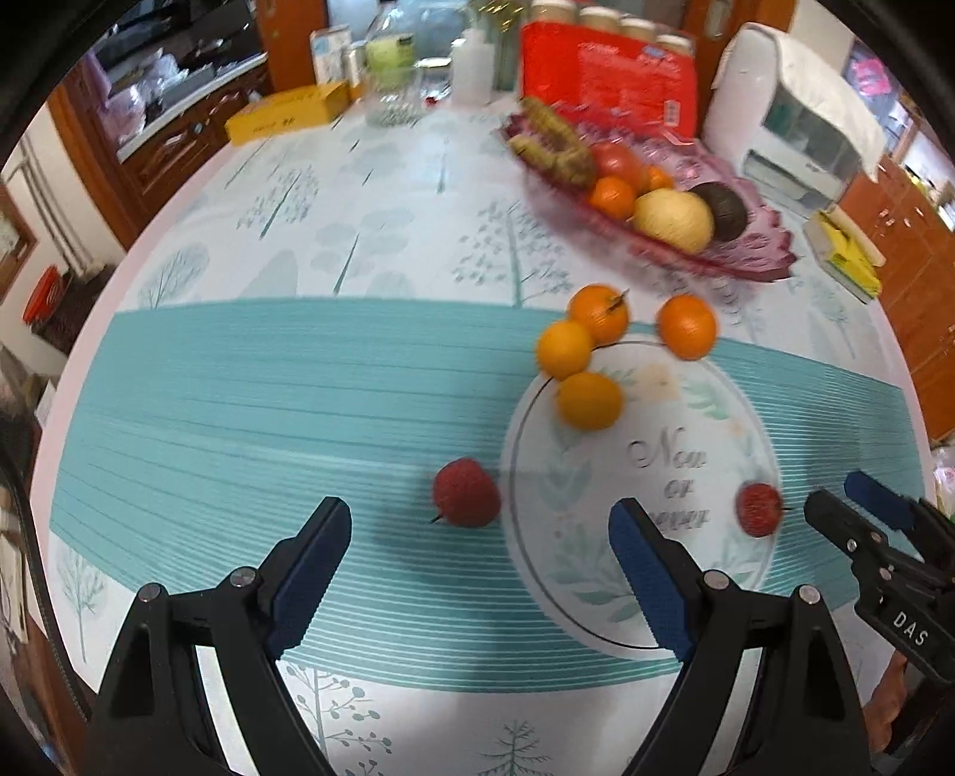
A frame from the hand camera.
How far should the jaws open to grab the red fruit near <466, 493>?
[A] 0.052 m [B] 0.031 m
B
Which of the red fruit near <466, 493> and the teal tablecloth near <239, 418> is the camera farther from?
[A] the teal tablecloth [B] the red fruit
A
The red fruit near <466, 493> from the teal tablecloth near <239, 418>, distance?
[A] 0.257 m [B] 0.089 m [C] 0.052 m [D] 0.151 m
D
